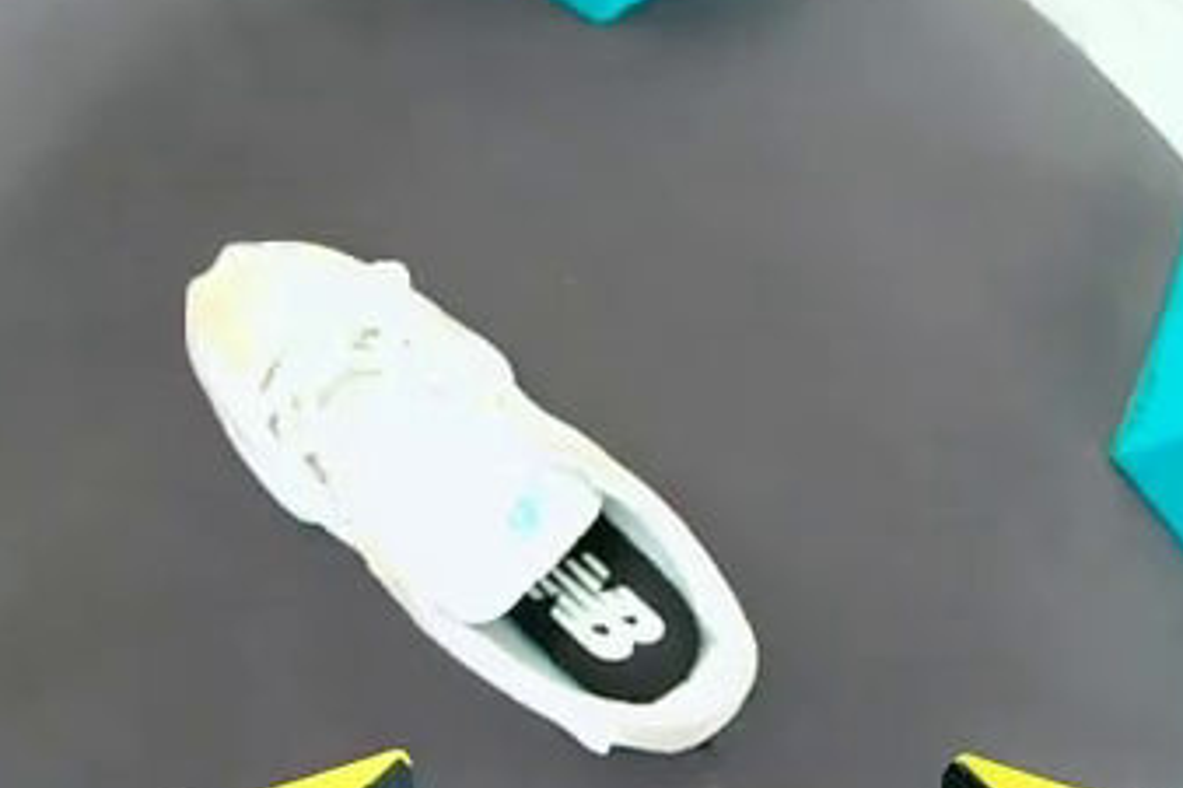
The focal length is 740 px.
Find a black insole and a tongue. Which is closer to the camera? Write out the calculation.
Black insole: pixel (607, 618), depth ≈ 29.4 cm
Tongue: pixel (449, 499), depth ≈ 23.0 cm
Compare the depths: 23.0 < 29.4
Closer: tongue
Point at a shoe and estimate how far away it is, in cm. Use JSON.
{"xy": [365, 408], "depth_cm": 23.9}
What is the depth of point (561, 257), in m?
0.351
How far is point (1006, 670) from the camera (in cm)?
38.4
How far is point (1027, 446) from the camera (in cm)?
40.4
